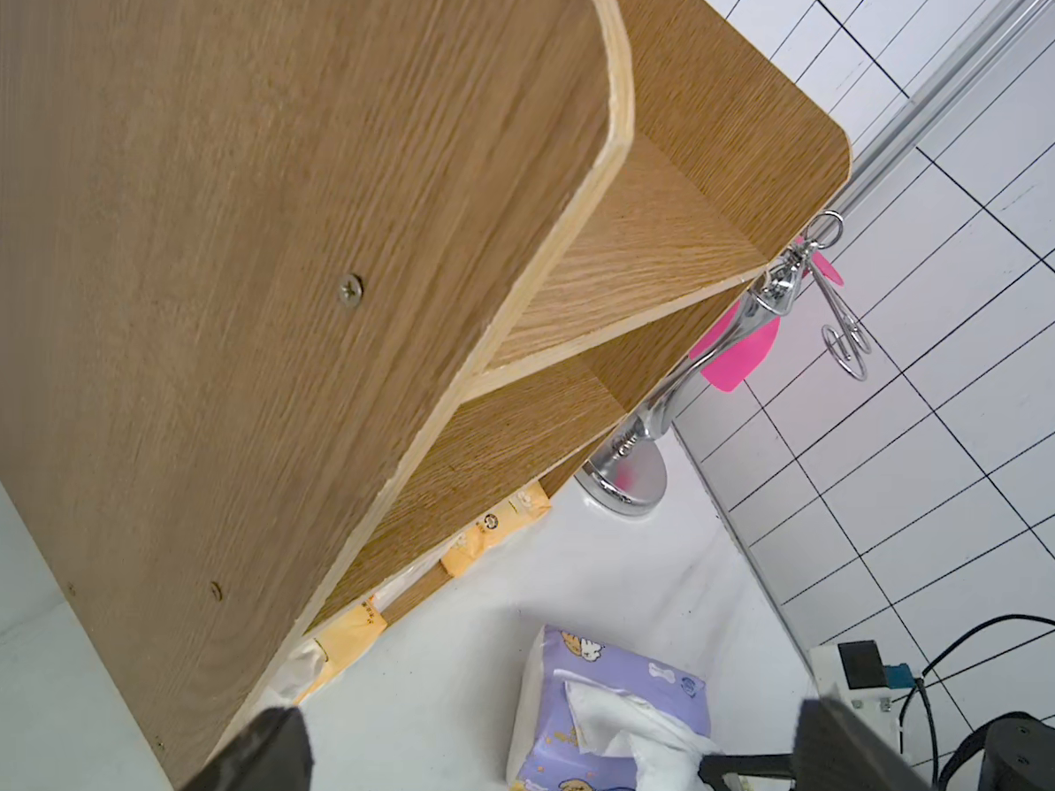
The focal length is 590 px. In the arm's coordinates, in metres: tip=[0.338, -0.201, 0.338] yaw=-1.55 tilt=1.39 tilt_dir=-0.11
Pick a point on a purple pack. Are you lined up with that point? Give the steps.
Purple pack: pixel (580, 782)
Where the gripper would land if lowered straight down: below the picture
Offset right in the picture ≈ 0.217 m
Offset up in the picture ≈ 0.107 m
Picture right, in the arm's axes = (cos(yaw), sin(yaw)) = (cos(-1.55), sin(-1.55)) = (0.021, -1.000)
Picture up, in the arm's axes = (-sin(yaw), cos(yaw)) = (1.000, 0.021)
Move = offset right × picture right + offset up × picture up = 0.217 × (0.021, -1.000) + 0.107 × (1.000, 0.021) = (0.112, -0.215) m
New position = tip + move = (0.338, -0.201) + (0.112, -0.215) = (0.450, -0.416) m
Distance to move = √(0.112² + (-0.215)²) = 0.242 m
Lined up (within 0.02 m)? 0.242 ≥ 0.02, so no
